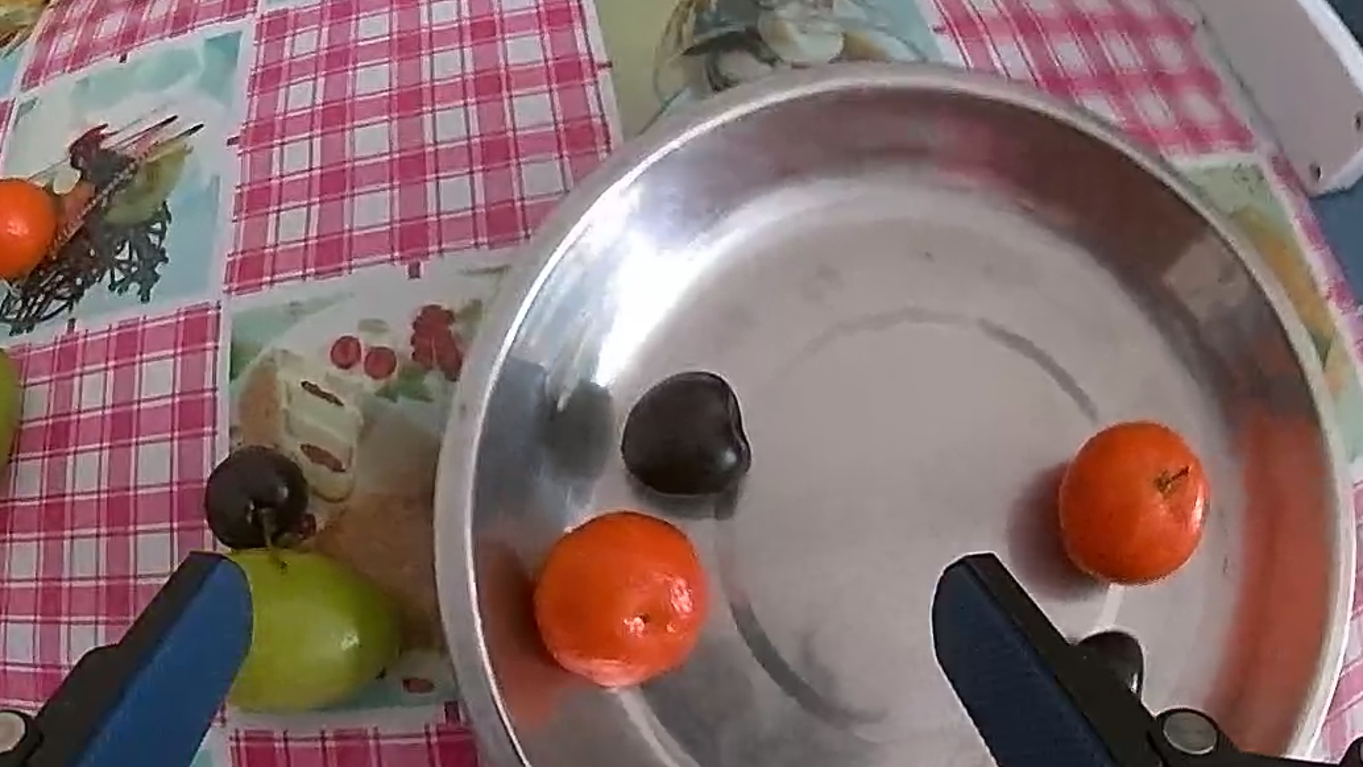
If fog creeps into the image from the top edge, which of the dark plum or the green mango is swallowed first?
Answer:
the dark plum
Taking error as where the robot ended minus where it should be, in image x increasing rightward: if it should be at the dark plum but ended at the green mango, is the error negative or positive?
Answer:
negative
If the dark plum had been mistakenly moved to exactly where the green mango is, which way would it need to go back in the image, left or right?
Answer:
right
To move the steel plate at column 1118, row 239 farther from the middle of the picture, which way would it have to go, left or right?
Answer:
right
